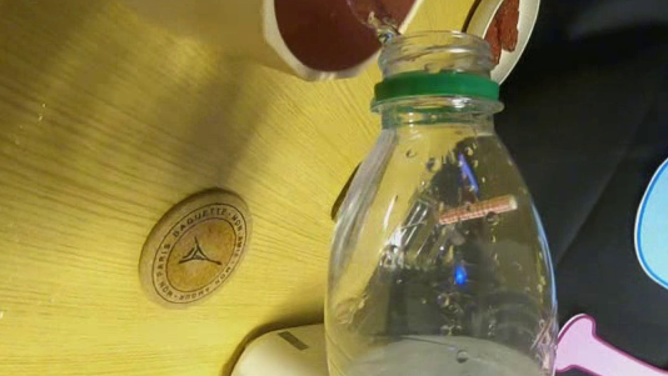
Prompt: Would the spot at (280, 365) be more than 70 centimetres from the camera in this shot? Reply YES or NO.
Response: NO

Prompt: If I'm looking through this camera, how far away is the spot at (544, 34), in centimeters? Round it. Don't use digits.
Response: sixty-six centimetres

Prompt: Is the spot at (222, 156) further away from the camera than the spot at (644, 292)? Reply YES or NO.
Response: NO

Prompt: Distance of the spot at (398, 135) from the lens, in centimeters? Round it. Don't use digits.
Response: ten centimetres

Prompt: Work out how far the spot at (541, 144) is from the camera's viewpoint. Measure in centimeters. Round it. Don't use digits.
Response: sixty centimetres

